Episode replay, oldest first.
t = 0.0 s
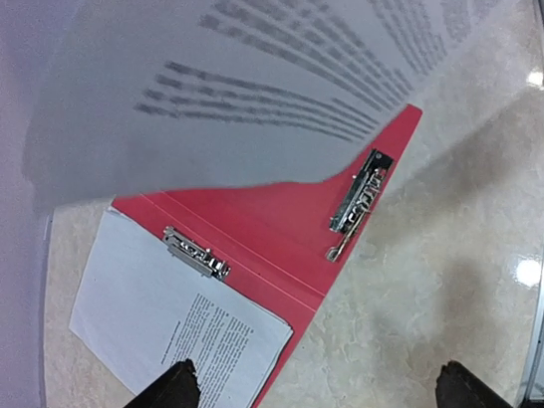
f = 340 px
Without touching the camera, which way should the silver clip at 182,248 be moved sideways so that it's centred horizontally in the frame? right
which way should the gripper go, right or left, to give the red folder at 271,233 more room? right
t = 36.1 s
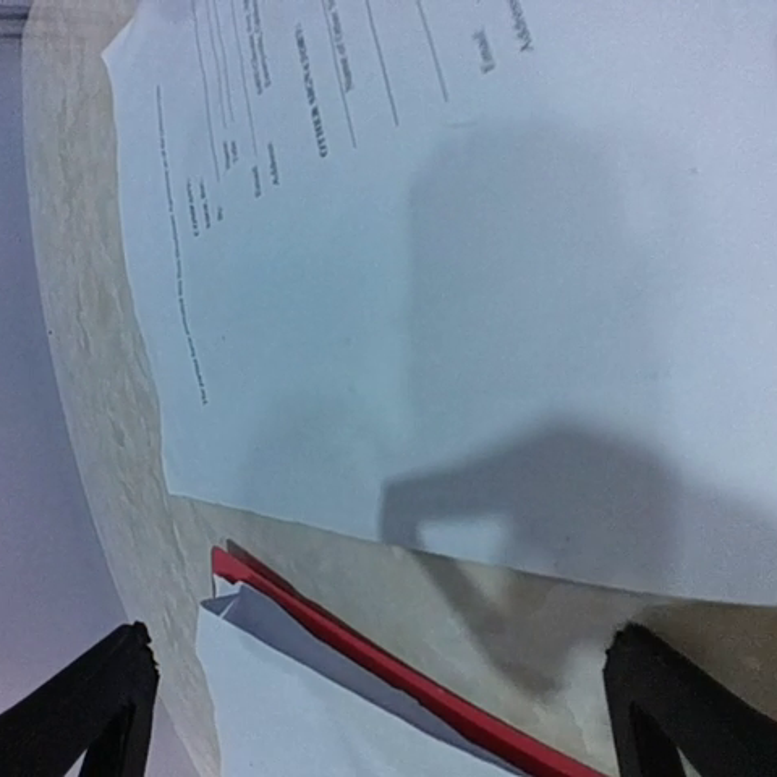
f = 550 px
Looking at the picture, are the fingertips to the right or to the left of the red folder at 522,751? left
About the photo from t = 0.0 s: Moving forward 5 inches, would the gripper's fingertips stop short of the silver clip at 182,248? yes
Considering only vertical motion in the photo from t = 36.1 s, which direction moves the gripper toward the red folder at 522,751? down
